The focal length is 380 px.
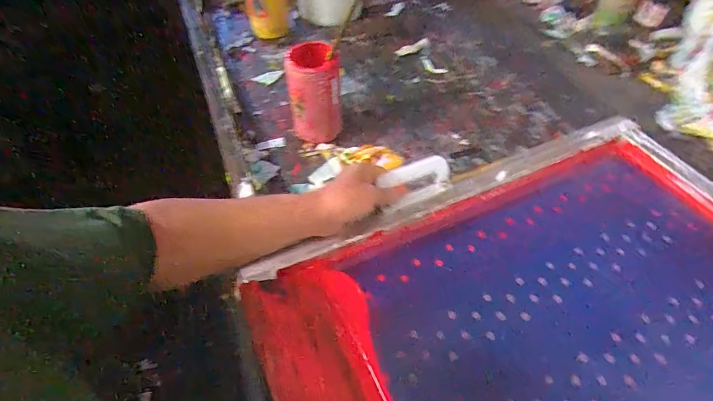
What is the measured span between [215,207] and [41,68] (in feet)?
1.145

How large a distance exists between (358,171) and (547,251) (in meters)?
0.301

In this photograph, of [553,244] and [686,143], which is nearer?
[553,244]

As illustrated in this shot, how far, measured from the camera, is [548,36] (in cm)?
103.1

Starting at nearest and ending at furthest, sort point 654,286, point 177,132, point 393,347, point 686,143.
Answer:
point 393,347, point 654,286, point 177,132, point 686,143

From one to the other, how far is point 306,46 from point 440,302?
484 millimetres

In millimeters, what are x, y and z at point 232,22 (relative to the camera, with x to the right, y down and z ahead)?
(-367, -527, 1119)

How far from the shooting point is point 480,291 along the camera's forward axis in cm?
50.9

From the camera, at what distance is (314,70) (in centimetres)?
64.8

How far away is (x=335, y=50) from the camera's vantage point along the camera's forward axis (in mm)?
648

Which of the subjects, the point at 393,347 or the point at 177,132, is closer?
the point at 393,347

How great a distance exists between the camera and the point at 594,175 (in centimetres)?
64.6

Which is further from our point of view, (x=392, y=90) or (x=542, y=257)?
(x=392, y=90)

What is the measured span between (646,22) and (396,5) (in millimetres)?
709

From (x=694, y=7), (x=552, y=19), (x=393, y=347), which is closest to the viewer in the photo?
(x=393, y=347)

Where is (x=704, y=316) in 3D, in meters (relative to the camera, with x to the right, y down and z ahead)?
(0.458, 0.153, 0.500)

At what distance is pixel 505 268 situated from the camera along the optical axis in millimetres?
533

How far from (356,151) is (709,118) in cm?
73.5

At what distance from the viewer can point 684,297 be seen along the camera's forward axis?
1.693ft

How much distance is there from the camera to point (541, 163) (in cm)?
64.9

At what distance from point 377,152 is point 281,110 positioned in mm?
268

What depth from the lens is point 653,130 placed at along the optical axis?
2.723 ft

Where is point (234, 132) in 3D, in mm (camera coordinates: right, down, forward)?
(-260, -146, 812)
